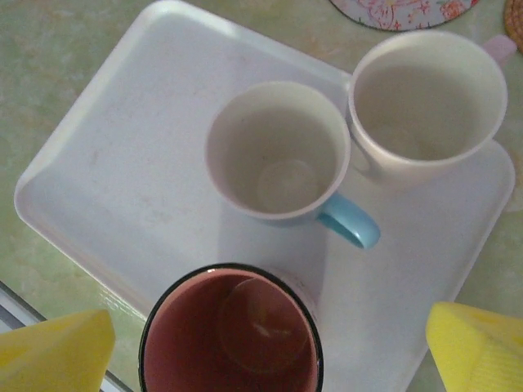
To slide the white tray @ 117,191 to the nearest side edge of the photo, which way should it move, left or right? Left.
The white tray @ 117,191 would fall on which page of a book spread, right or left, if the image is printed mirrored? Right.
